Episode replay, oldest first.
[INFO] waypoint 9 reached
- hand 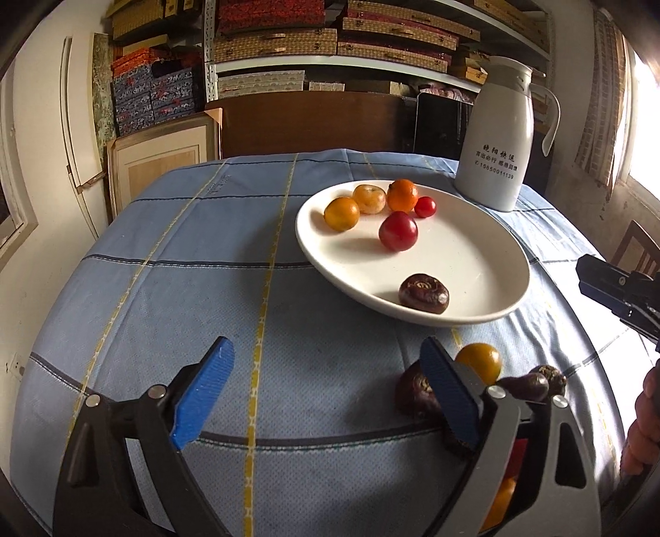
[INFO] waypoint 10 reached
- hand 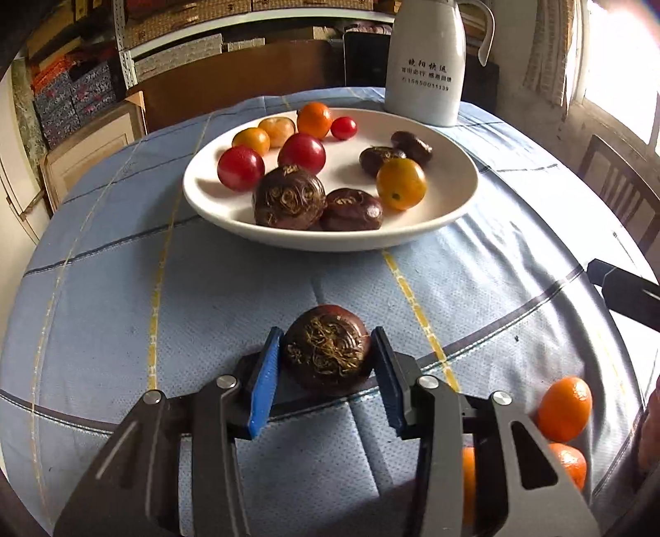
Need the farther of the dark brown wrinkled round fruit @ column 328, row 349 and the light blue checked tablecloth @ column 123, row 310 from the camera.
light blue checked tablecloth
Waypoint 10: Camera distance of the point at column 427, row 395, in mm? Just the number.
70
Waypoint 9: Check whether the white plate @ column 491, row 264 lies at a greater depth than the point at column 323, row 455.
Yes.
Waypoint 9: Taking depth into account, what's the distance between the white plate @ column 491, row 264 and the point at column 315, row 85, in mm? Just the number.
1090
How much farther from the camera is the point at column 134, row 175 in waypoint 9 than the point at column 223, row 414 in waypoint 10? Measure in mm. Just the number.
833
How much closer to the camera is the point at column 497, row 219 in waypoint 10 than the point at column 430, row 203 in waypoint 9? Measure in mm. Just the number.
115
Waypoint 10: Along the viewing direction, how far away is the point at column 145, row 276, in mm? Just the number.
155
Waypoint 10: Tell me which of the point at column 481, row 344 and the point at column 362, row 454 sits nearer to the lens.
point at column 362, row 454
